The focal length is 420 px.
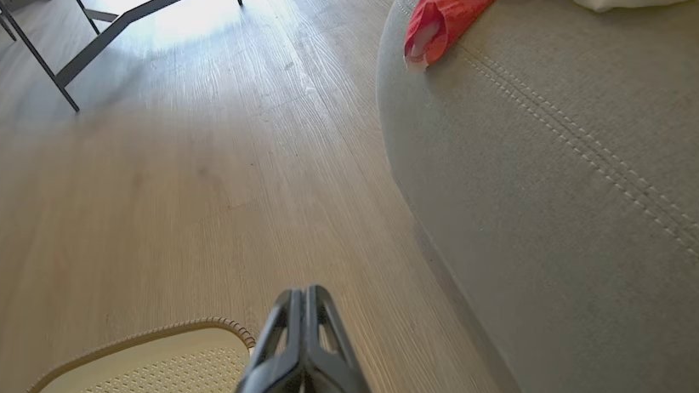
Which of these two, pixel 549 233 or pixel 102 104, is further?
pixel 102 104

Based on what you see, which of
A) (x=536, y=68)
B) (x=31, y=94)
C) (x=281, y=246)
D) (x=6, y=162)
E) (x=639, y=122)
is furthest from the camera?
(x=31, y=94)

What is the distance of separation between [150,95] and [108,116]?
141 mm

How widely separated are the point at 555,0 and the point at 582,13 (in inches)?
0.94

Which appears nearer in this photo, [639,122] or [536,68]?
[639,122]

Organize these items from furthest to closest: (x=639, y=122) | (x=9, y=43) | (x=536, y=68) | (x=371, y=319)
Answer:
(x=9, y=43)
(x=371, y=319)
(x=536, y=68)
(x=639, y=122)

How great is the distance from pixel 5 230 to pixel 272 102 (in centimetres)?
72.6

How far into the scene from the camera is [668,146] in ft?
0.702

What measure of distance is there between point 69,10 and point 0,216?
181.9cm

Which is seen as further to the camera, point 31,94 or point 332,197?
point 31,94

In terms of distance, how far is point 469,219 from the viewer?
364 mm

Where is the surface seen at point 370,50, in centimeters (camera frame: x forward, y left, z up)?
(109.3, -4.8, 35.9)

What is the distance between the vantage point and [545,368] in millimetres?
309

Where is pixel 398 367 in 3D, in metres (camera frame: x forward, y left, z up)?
(0.518, -0.060, -0.211)

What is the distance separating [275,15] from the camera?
4.624 feet

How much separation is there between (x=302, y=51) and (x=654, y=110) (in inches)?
41.64

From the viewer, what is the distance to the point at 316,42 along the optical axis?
1.199 meters

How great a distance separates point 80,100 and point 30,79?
21.28 inches

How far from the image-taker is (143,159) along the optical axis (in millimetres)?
999

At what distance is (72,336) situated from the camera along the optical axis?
65.8cm

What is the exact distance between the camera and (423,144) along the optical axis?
0.412 m

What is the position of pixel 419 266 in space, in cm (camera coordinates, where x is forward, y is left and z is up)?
(61.7, -9.9, -10.2)

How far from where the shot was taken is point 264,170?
0.858 metres
